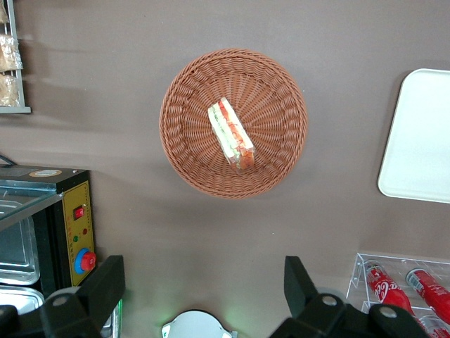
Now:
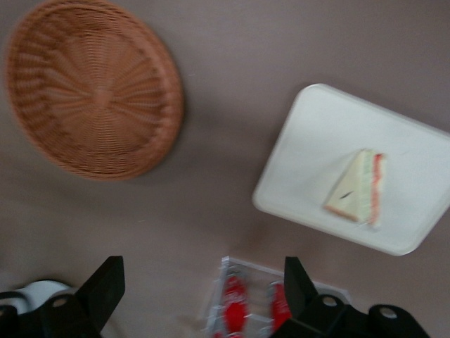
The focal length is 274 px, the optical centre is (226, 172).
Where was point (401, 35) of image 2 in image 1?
out of view
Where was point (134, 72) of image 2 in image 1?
[257, 99]
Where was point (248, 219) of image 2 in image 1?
[374, 210]
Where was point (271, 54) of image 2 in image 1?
[371, 56]
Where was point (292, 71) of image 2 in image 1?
[393, 65]
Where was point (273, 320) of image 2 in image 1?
[431, 308]
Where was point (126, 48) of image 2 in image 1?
[248, 82]
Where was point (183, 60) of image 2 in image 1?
[296, 80]
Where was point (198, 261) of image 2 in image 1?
[331, 263]
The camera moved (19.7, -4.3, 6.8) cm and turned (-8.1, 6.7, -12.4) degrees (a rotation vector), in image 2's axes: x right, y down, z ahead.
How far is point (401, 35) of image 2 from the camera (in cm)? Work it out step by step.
Same point in image 1: out of view, so can't triangulate
Depth ≈ 44.4 cm
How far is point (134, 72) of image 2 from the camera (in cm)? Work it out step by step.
Same point in image 1: (257, 99)
Lens distortion: small
With the camera's turn undone = (257, 99) rotated by (8.1, -6.7, 12.4) degrees = (246, 62)
Parallax in x = 246 - 134 = 112 px
Pixels from centre = 246 - 226 = 20 px
Depth = (focal length × move right - pixels from centre × move ahead) / parallax = (274 × 19.7 - 20 × 6.8) / 112 = (5397.8 - 136) / 112 = 5261.8 / 112 = 47.0 cm
